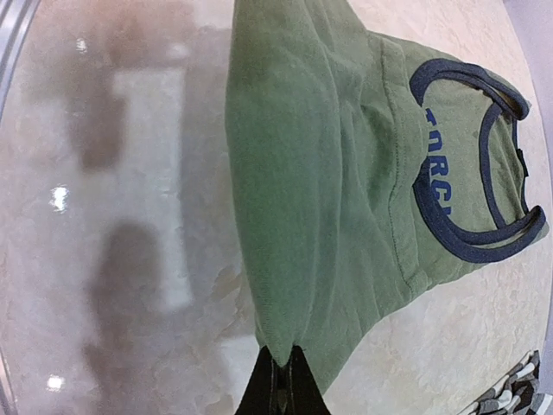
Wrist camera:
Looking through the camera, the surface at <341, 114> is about 21.1 centimeters away.
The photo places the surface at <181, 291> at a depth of 19.5 centimeters.
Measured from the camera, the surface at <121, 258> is 18.5 centimeters away.
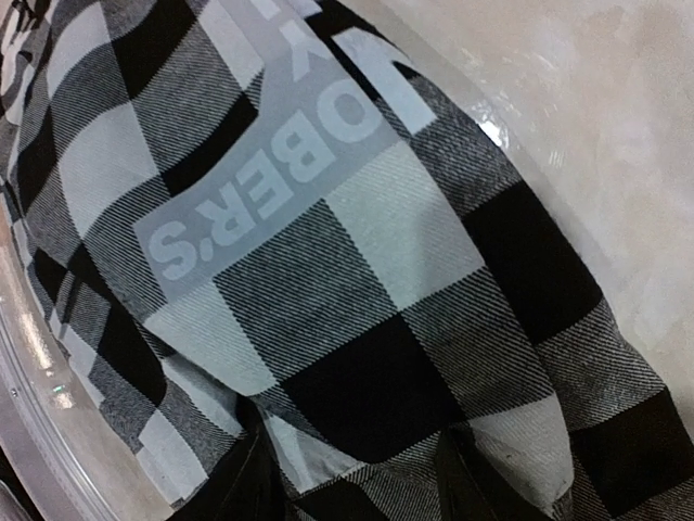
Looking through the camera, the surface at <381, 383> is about 9.3 centimeters away.
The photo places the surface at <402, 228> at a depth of 8.6 centimeters.
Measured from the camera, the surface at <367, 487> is 11.3 centimeters away.
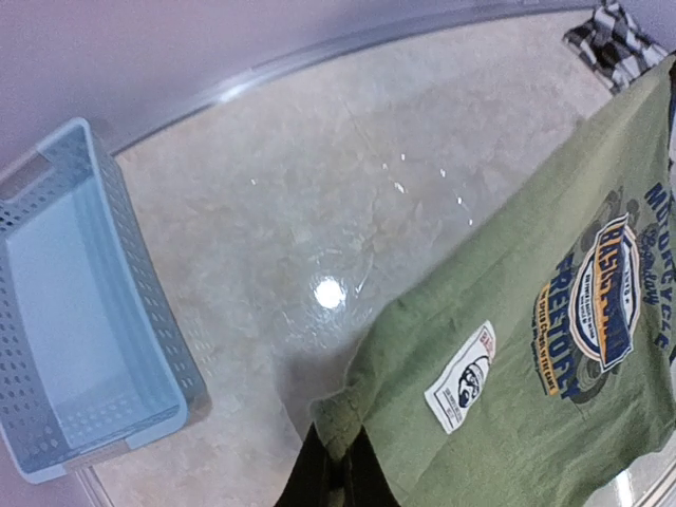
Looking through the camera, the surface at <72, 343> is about 30.1 centimeters away.
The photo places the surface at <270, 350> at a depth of 31.7 centimeters.
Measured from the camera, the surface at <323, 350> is 31.9 centimeters away.
